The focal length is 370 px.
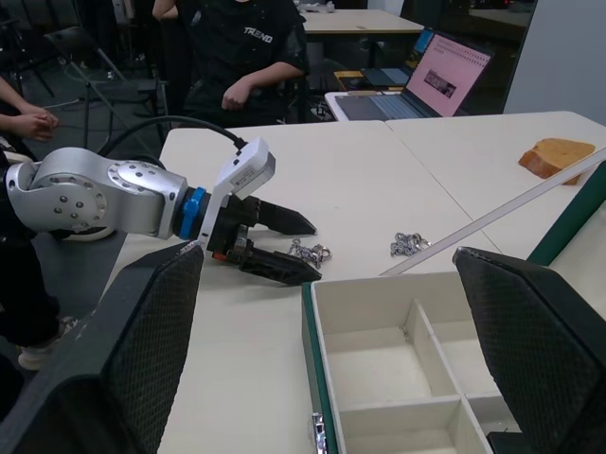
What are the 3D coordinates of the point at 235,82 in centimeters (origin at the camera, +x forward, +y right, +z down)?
(125.8, -22.7, -49.1)

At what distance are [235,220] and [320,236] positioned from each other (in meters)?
0.120

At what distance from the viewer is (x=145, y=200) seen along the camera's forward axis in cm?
30.5

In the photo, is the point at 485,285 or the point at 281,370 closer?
the point at 485,285

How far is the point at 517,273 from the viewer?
0.253 feet

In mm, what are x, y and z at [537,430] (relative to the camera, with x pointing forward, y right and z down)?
(71, 46, 40)

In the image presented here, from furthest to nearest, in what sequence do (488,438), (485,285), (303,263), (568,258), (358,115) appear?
(358,115), (303,263), (568,258), (488,438), (485,285)

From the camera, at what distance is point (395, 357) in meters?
0.285

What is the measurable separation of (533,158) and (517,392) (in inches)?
22.40

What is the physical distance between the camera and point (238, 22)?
1.225 metres

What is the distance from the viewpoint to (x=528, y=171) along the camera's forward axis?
0.549m

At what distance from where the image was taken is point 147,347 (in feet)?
0.213

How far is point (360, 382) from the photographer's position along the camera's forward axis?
0.269 m

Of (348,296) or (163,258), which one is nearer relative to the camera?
(163,258)

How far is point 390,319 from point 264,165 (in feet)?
0.528

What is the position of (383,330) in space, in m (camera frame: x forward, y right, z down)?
(0.300, 0.066, 0.085)

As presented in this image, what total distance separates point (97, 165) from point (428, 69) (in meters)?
1.091

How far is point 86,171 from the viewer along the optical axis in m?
0.288

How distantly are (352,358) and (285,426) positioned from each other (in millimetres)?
71

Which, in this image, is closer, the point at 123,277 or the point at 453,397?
the point at 123,277

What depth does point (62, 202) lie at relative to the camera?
29.0 centimetres

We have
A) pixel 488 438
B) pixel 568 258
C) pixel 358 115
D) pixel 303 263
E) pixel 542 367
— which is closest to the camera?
pixel 542 367

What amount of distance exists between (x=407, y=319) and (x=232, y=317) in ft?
0.478
